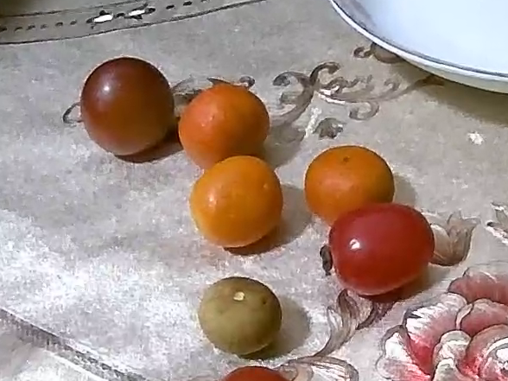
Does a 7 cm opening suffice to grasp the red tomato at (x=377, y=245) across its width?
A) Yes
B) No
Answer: A)
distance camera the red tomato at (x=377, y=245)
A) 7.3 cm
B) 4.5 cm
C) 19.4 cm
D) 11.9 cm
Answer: C)
